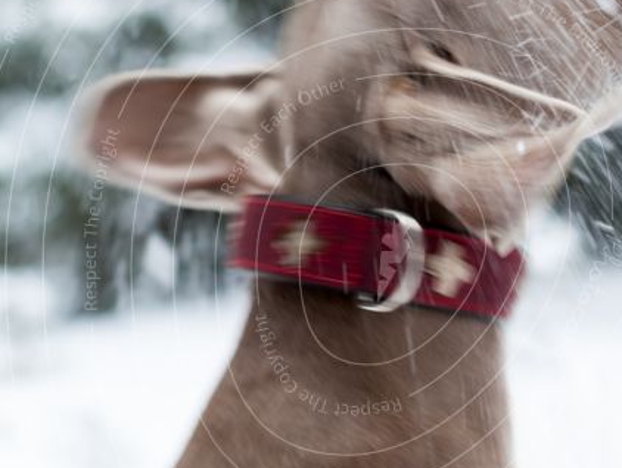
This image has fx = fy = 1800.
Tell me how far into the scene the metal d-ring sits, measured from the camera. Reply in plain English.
The z-distance from the camera to the metal d-ring is 83.0 centimetres.
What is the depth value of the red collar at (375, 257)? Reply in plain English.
The red collar at (375, 257) lies at roughly 82.8 centimetres from the camera.
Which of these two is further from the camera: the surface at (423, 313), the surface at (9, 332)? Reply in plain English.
Comparing the surface at (423, 313) with the surface at (9, 332), the object at greater depth is the surface at (9, 332).
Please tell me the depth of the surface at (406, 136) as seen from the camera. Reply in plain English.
The camera is separated from the surface at (406, 136) by 83.8 centimetres.
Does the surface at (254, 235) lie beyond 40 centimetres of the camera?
Yes.
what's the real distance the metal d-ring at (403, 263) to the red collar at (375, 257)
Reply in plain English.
The metal d-ring at (403, 263) and the red collar at (375, 257) sit about 1.3 centimetres from each other.
